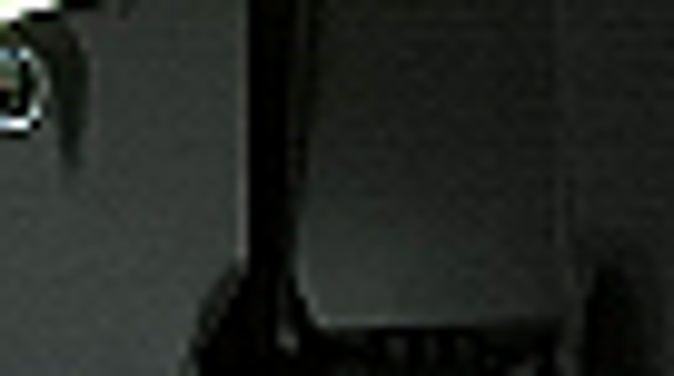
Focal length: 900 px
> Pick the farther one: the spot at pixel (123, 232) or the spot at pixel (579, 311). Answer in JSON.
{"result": "spot at pixel (123, 232)"}
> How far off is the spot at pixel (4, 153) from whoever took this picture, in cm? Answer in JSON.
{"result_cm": 63.4}
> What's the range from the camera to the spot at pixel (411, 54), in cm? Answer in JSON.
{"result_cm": 52.2}
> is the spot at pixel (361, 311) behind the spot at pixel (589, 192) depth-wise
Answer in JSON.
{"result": true}
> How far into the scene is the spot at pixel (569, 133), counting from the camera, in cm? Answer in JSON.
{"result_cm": 41.7}
